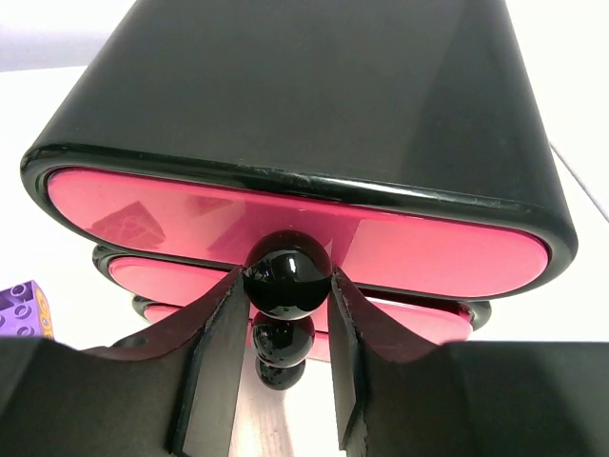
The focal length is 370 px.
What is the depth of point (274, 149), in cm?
11.4
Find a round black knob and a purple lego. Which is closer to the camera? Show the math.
Round black knob: at (288, 266), depth ~ 12.0 cm
Purple lego: at (24, 305), depth ~ 24.5 cm
Depths: 12.0 < 24.5
Answer: round black knob
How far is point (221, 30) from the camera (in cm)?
14.7
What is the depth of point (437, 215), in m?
0.112
